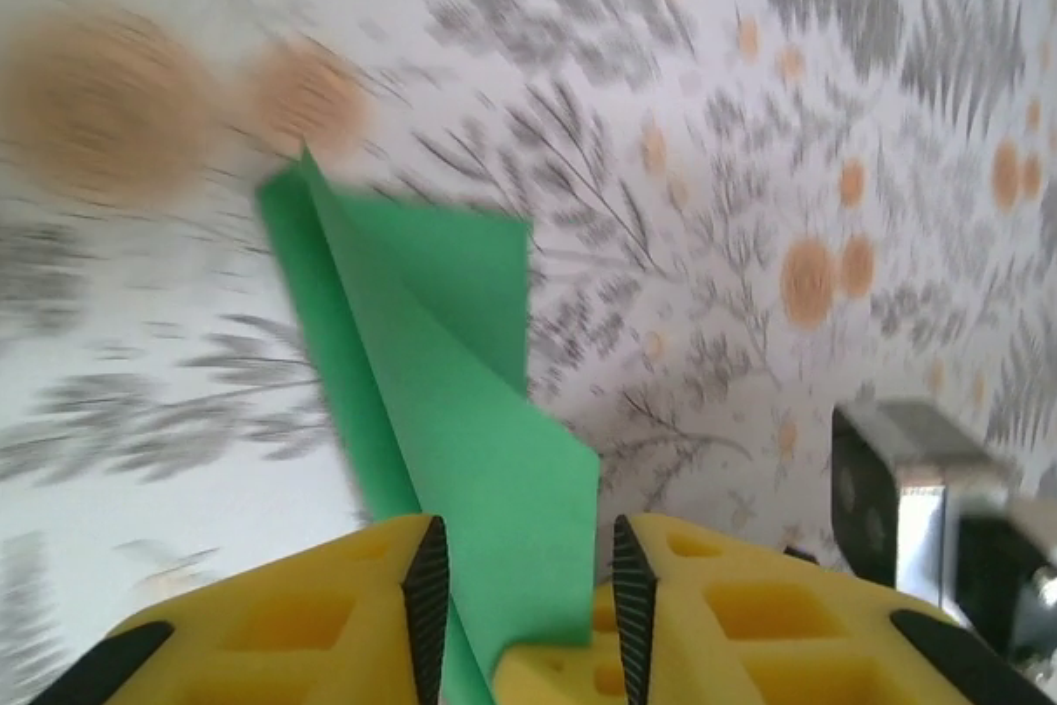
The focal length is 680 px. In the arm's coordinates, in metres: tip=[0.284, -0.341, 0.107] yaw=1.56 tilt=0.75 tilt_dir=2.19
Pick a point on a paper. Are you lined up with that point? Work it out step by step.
Paper: pixel (443, 400)
Where the gripper would land if lowered vertically: (303, 424)
Gap right in the picture ≈ 0.022 m
Gap up in the picture ≈ 0.007 m
Picture right, in the arm's axes = (cos(yaw), sin(yaw)) = (cos(1.56), sin(1.56)) = (0.011, 1.000)
Picture up, in the arm's axes = (-sin(yaw), cos(yaw)) = (-1.000, 0.011)
Move = gap right · picture right + gap up · picture up = 0.022 · (0.011, 1.000) + 0.007 · (-1.000, 0.011) = (-0.007, 0.022) m
Goal = tip + move = (0.284, -0.341) + (-0.007, 0.022) = (0.277, -0.319) m
Length of the move = √((-0.007)² + 0.022²) = 0.023 m
Lined up (within 0.02 m)? 0.023 ≥ 0.02, so no
